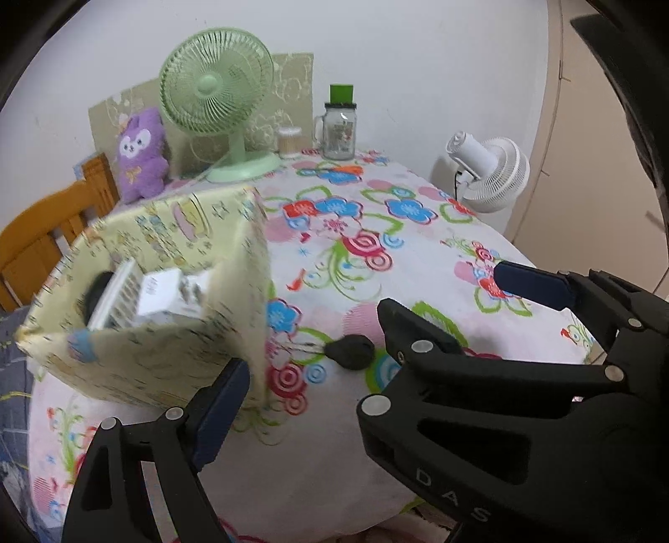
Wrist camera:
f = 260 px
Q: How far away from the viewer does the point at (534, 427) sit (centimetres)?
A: 3.7cm.
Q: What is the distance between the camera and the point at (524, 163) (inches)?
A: 21.4in.
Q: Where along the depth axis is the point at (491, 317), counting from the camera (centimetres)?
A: 22.5cm.
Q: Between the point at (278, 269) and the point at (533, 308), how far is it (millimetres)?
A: 296mm.
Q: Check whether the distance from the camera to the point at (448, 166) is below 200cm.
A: Yes.
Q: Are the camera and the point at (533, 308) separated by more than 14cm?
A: Yes.
